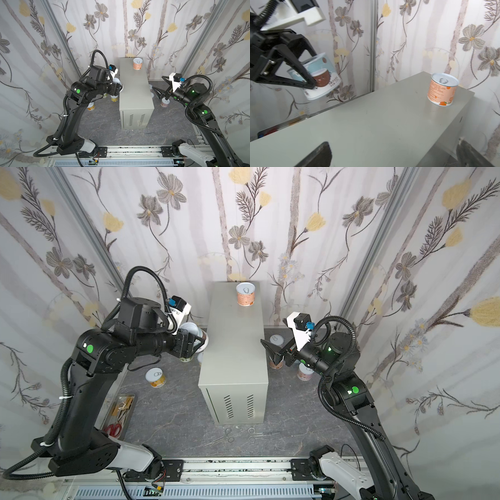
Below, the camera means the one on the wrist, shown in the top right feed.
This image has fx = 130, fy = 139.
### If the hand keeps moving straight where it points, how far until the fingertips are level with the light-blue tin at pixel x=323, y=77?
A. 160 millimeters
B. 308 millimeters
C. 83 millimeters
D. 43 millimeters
A. 160 millimeters

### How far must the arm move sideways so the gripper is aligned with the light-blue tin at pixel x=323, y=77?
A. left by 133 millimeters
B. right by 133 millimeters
A. left by 133 millimeters

